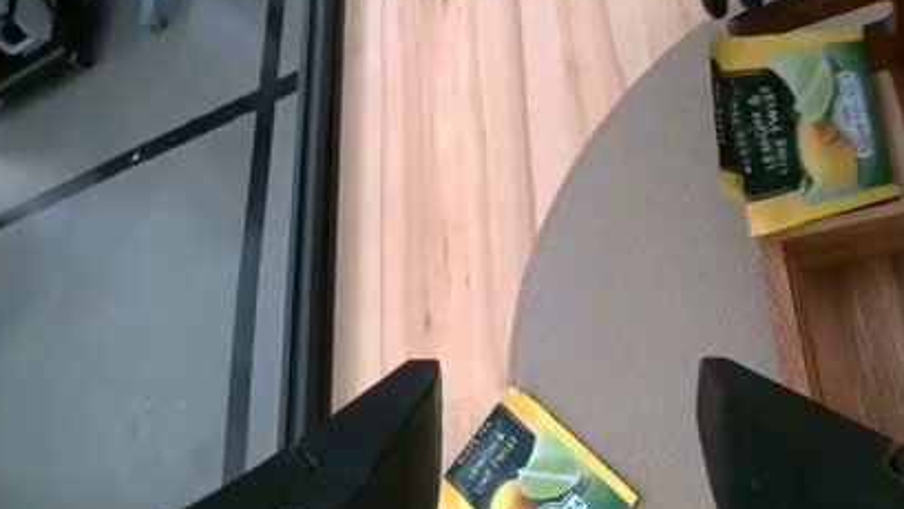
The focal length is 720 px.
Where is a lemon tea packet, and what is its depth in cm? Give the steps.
Position in the image: (801, 140)
Edge pixels: (775, 36), (817, 217)
Apparent span = sqrt((817 - 775)**2 + (217 - 36)**2) = 186 px
Physical span ~ 6.6 cm
Depth = focal length * physical span / apparent span = 720 * 6.6 / 186 = 25.5 cm
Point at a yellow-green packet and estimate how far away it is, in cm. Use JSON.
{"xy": [535, 499], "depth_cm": 30.3}
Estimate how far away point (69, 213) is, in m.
2.288
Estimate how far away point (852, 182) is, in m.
0.245
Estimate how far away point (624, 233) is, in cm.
33.0
